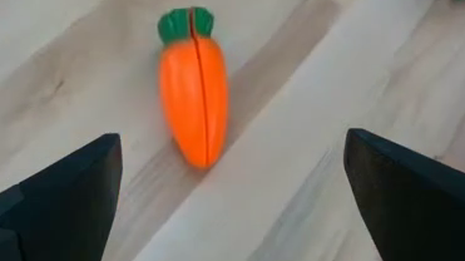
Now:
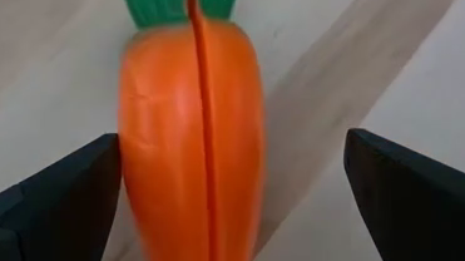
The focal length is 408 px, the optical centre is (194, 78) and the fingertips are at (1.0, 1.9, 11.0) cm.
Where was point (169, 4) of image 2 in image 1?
[181, 32]
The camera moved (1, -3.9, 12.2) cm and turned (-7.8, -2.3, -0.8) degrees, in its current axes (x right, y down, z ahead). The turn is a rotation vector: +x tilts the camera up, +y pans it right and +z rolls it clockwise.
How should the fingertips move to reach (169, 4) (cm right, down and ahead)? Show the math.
Same point in image 1: (181, 32)
Lens distortion: small
Corrected for the turn = (181, 32) rotated by (7.8, 2.3, 0.8) degrees = (198, -26)
Disparity in y = -26 - 4 = -30 px
Pixels from centre = -26 - 78 = -104 px
Depth = (focal length · move down - pixels from centre · move ahead) / disparity = (408 · (-3.9) - (-104) · 12.2) / (-30) = (-1591.2 - (-1268.8)) / (-30) = -322.4 / (-30) = 10.7 cm
Right of the camera = (x - centre x) · depth / focal length = (169 - 194) · 10.7 / 408 = -0.7 cm
Down from the camera = (y - centre y) · depth / focal length = (4 - 78) · 10.7 / 408 = -1.9 cm
From the fingertips = (right, down, depth) - fingertips = (-0.7, -1.9, 10.7) - (1.0, 1.9, 11.0) = (-1.7, -3.8, -0.3) cm
Between the fingers? no
